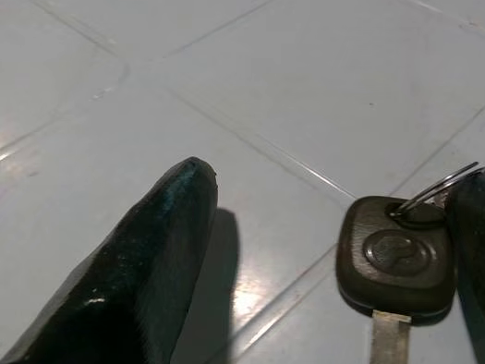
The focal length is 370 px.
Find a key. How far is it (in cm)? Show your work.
Location: (394, 259)
Edge pixels: (344, 297), (452, 297)
Span in pixels = 452 - 344 = 108 px
True span ≈ 2.7 cm
Depth = focal length × true span / span in pixels = 370 × 2.7 / 108 = 9.3 cm
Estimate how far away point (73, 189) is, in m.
0.121
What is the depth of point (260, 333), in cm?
9.7
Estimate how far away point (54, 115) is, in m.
0.139
